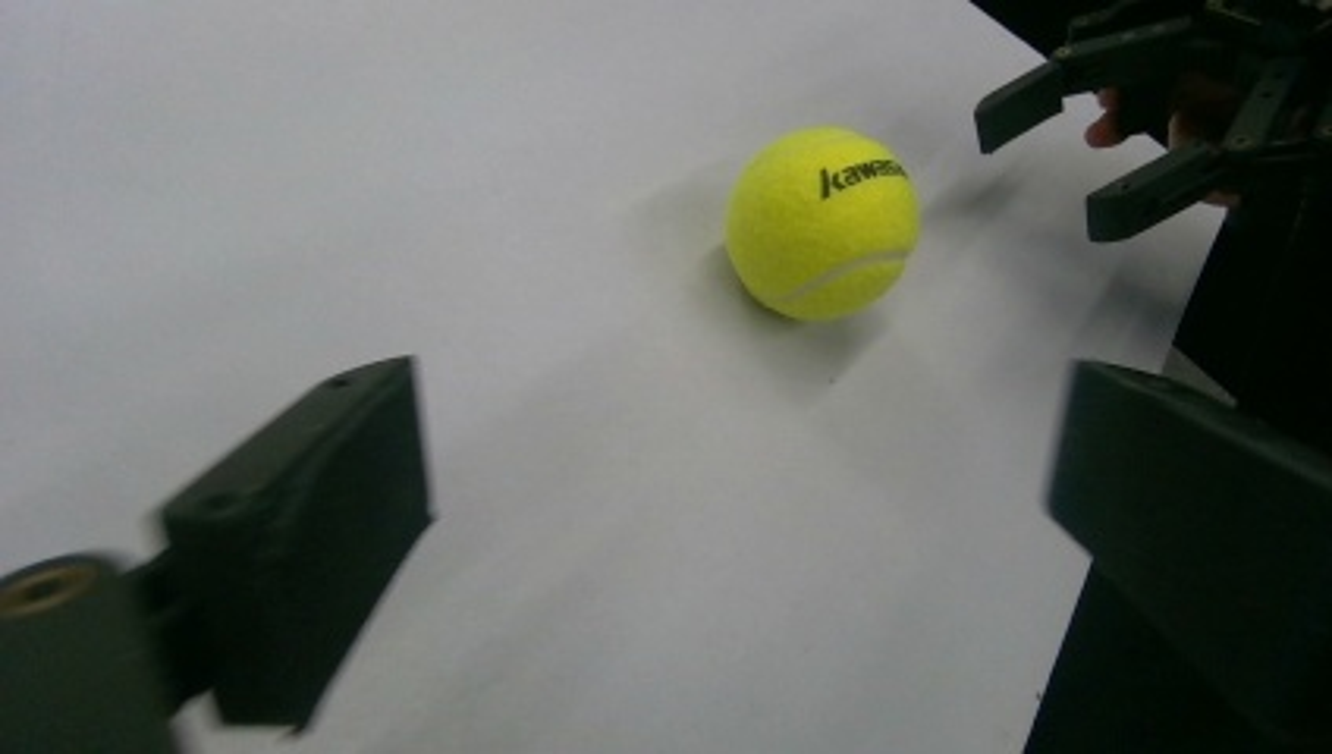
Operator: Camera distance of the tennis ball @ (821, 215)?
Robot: approximately 209 millimeters
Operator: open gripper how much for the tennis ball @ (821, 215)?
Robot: approximately 63 millimeters
